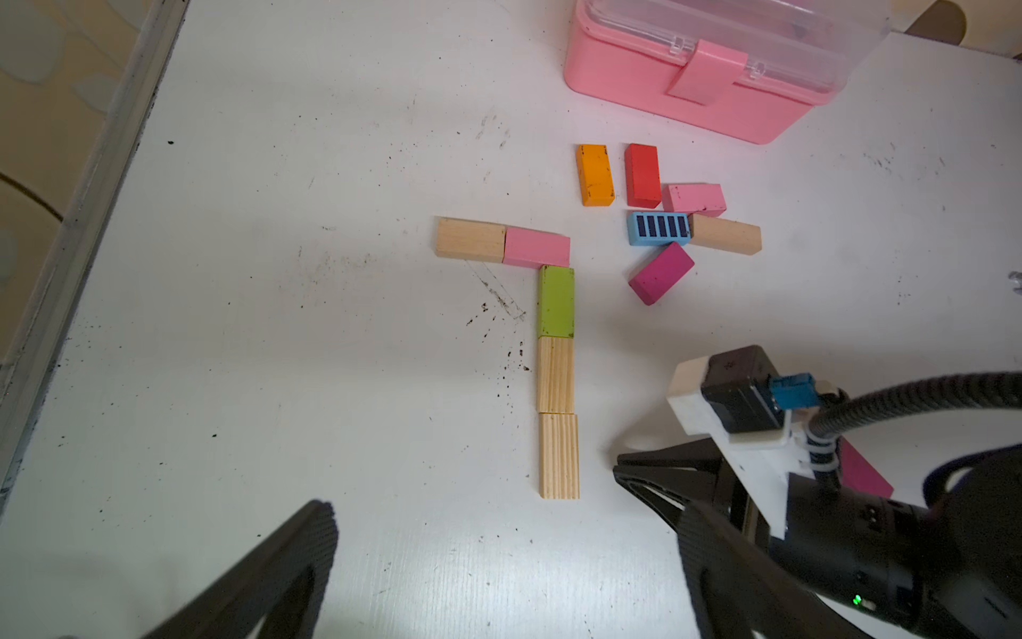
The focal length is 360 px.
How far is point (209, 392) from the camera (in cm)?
26.7
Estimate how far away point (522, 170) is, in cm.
35.1
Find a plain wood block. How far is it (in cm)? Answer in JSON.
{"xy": [555, 376], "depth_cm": 29.3}
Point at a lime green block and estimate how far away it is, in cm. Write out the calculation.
Location: (555, 276)
Edges: (556, 266), (556, 336)
Size in the image = 336 − 266 = 70 px
Physical size ≈ 5.9 cm
Distance from the camera = focal length × physical size ÷ size in the image = 360 × 5.9 ÷ 70 = 30.3 cm
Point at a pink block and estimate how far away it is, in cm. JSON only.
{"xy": [654, 280], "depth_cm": 32.7}
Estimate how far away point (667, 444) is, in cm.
30.6
